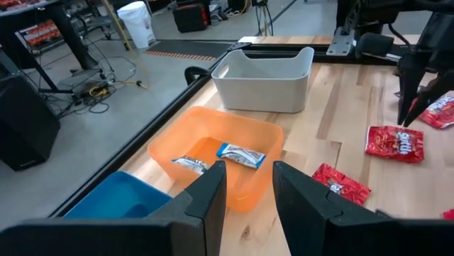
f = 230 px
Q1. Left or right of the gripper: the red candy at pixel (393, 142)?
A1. Right

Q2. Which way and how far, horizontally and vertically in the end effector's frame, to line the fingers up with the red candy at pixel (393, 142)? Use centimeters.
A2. 23.5 cm right, 7.8 cm down

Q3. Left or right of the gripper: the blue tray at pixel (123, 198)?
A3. Left

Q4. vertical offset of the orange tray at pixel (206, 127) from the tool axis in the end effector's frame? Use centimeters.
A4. 9.1 cm down

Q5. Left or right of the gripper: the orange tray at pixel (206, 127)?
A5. Left

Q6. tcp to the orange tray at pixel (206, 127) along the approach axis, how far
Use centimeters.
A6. Around 32.0 cm

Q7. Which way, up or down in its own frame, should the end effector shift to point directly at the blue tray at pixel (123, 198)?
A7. Down

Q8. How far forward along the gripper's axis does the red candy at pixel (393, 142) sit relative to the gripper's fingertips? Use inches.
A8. Around 8.6 in

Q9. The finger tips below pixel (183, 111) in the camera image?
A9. Yes

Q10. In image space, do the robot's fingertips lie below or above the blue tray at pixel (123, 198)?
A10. Above

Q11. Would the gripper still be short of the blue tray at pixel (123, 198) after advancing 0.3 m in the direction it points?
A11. No

